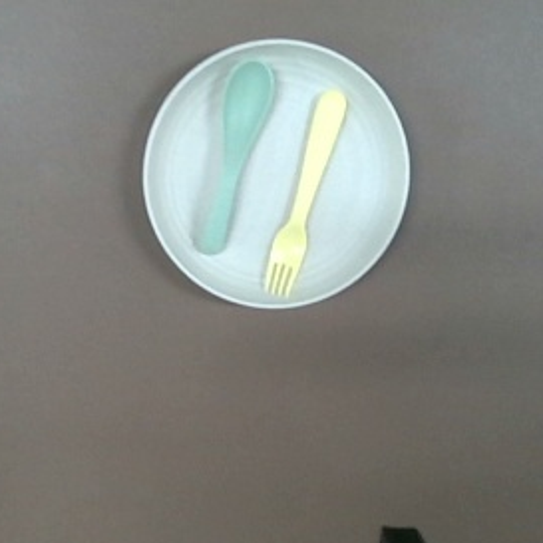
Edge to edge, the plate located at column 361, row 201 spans 20 centimetres.
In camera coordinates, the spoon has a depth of 57 centimetres.
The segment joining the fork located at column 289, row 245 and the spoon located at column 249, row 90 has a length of 12 centimetres.
